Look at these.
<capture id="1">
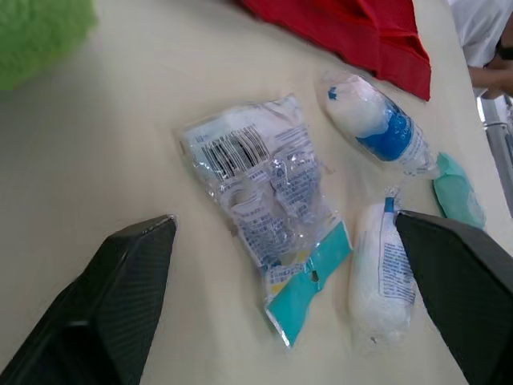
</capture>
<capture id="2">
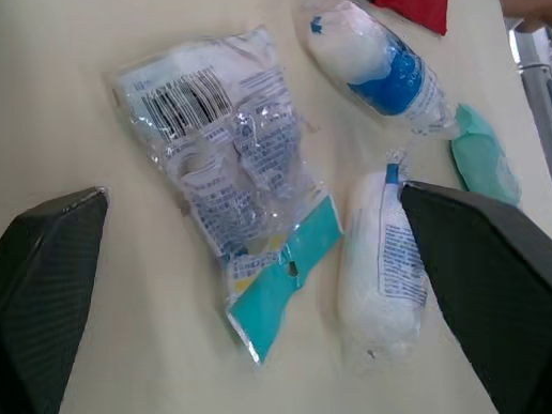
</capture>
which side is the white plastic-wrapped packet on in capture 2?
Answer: Right.
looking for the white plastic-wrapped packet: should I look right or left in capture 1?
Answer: Right.
